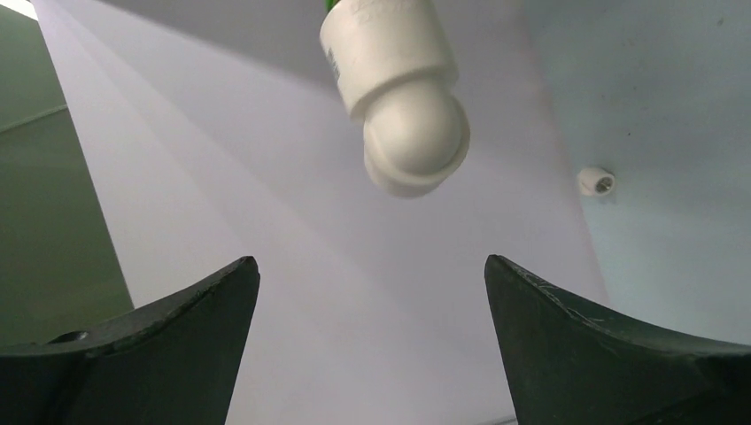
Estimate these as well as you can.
Q: How far ahead of the fingertips is the stubby white elbow fitting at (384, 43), measured along the gripper's pointing direction?
A: Roughly 2.5 cm
Q: How far laterally do the gripper fingers have to travel to be aligned with the stubby white elbow fitting?
A: 0.4 cm to the right
